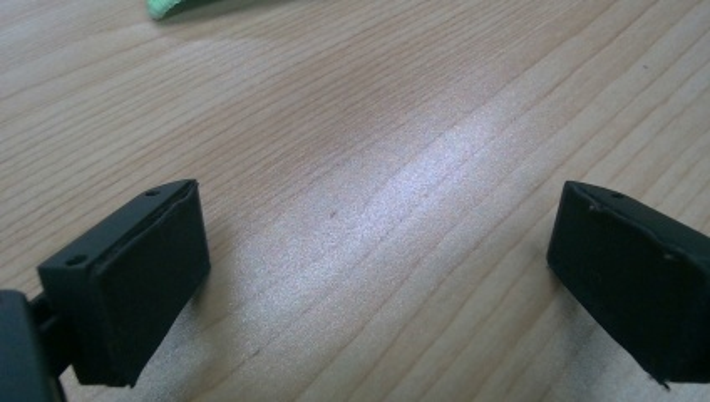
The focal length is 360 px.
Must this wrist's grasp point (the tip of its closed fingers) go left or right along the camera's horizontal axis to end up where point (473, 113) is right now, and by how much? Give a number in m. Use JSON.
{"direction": "right", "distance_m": 0.028}

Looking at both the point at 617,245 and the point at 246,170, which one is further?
the point at 246,170

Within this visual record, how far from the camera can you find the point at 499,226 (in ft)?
0.331

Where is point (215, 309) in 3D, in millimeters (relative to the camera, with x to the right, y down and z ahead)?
(-35, 27, 91)

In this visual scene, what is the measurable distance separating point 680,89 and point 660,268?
97mm

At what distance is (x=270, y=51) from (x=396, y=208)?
7.1 centimetres

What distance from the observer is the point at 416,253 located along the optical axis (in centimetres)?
9.8

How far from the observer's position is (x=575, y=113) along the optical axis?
0.382ft

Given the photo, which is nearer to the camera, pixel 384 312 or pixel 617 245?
pixel 617 245

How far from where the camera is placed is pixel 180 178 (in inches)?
4.16

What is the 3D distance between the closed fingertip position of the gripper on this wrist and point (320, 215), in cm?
2.2

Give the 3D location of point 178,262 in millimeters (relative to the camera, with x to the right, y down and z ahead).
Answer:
(-37, 13, 76)

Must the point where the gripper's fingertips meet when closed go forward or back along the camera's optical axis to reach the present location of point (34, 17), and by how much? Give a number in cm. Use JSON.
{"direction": "forward", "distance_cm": 1.8}

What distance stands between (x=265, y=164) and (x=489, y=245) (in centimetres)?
6.8

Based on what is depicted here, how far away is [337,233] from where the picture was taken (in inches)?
3.92

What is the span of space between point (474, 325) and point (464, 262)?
16mm

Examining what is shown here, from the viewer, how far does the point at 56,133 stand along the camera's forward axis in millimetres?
111

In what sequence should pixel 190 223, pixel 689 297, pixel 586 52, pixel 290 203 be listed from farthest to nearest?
pixel 586 52 > pixel 290 203 > pixel 190 223 > pixel 689 297

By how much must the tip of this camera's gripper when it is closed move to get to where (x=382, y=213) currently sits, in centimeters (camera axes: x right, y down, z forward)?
(-0.2, 0.1, -1.0)

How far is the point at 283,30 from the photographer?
0.129 m

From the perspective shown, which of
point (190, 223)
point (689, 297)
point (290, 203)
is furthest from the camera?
point (290, 203)

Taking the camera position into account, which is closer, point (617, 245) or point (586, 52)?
point (617, 245)

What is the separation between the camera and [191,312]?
91 mm

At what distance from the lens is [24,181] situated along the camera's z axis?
0.104 metres

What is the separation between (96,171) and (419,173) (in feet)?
0.312

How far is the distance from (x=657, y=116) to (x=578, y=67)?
0.095 ft

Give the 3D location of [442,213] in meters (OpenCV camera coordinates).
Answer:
(0.025, 0.003, 0.102)
